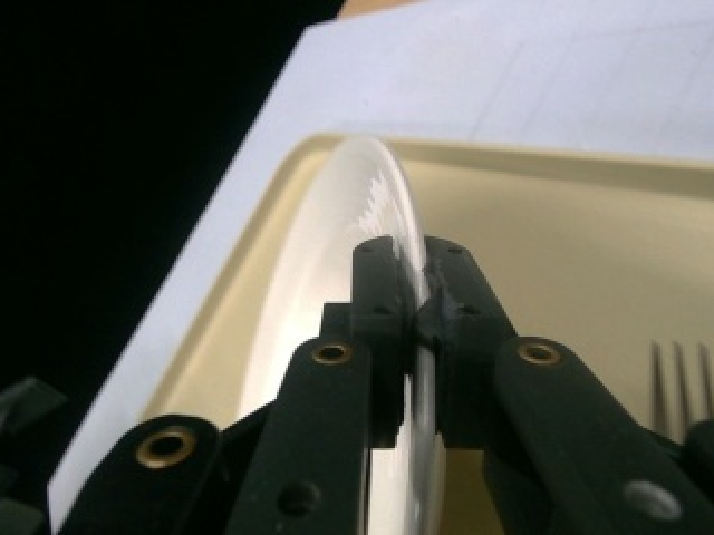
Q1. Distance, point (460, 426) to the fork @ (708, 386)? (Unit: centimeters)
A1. roughly 9.3 centimeters

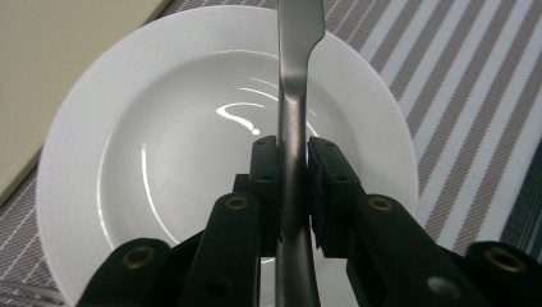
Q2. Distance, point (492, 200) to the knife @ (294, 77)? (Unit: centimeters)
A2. roughly 19.0 centimeters

